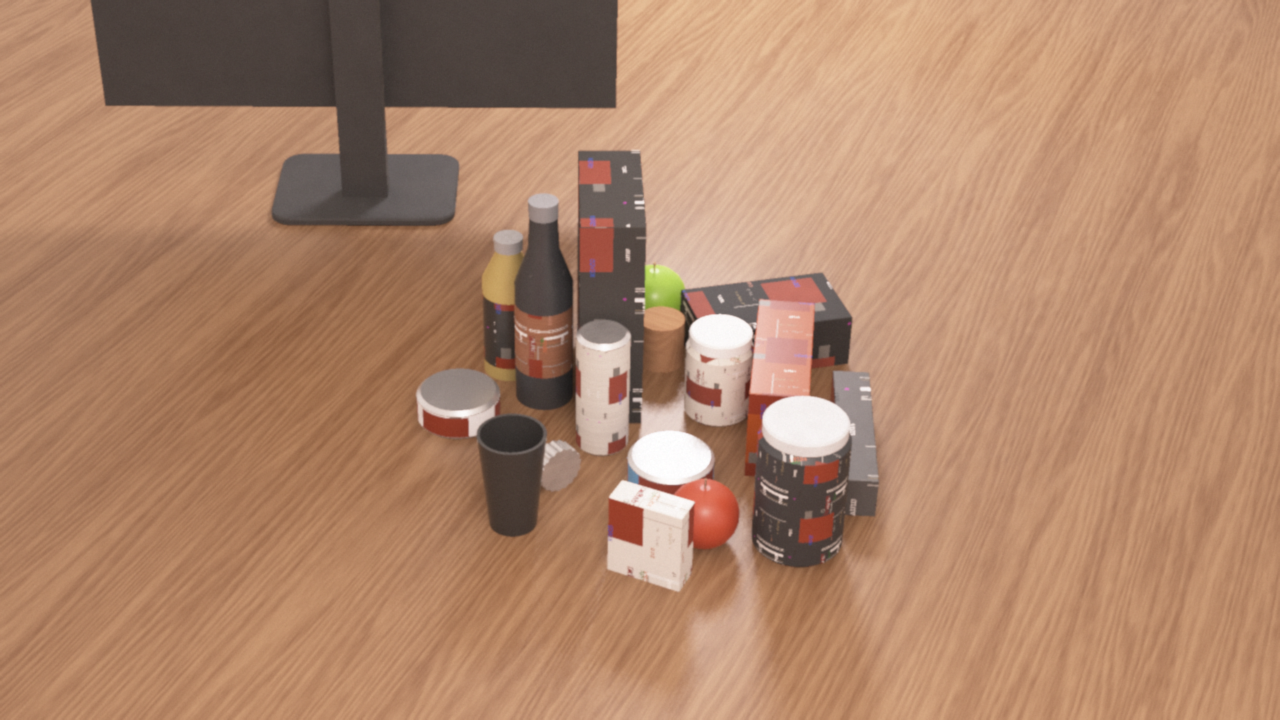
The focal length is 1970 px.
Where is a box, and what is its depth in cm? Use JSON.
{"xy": [613, 251], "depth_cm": 191.5}
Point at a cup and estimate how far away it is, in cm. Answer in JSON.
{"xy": [512, 471], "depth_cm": 181.9}
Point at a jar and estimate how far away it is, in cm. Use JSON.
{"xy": [801, 481], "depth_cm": 177.9}
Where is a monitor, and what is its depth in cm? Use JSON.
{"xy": [360, 80], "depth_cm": 231.1}
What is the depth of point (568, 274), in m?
1.984
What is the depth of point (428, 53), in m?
2.323
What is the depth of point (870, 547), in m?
1.869
